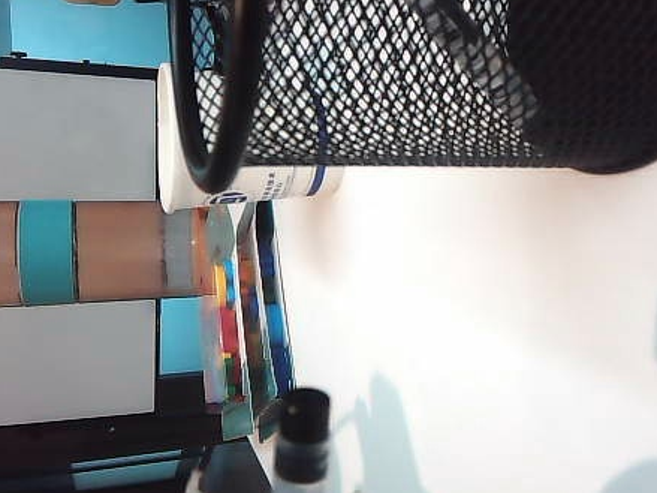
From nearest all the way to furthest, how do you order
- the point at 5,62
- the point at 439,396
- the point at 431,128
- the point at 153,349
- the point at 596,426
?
the point at 431,128 → the point at 596,426 → the point at 439,396 → the point at 5,62 → the point at 153,349

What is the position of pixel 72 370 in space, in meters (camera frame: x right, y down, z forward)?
(-0.876, 0.425, 2.353)

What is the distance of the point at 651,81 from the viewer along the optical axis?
0.132 metres

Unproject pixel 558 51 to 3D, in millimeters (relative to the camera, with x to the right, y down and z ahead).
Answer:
(43, -36, 126)

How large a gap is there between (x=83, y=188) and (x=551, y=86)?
2.383m

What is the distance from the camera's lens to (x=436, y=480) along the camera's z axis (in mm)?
255

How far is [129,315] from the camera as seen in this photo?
241.4 cm

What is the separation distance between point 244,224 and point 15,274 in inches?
10.50

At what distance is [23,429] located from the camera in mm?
2370

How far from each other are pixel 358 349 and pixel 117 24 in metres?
2.665

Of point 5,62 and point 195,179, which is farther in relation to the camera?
point 5,62

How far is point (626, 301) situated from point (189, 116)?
111mm

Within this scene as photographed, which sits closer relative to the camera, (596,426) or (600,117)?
(600,117)

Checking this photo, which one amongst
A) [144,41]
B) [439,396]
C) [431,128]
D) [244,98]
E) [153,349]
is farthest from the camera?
[144,41]

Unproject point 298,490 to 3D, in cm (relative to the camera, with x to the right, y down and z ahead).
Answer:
(-0.4, 3.4, 9.5)

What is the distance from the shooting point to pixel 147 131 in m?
2.417

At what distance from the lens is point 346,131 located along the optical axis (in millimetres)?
126

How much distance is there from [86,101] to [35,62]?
19.5cm

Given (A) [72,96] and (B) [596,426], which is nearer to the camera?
(B) [596,426]

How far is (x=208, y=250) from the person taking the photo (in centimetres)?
57.9

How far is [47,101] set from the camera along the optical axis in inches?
90.24

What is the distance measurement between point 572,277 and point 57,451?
2637 mm

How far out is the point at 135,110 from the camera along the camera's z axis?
7.869ft
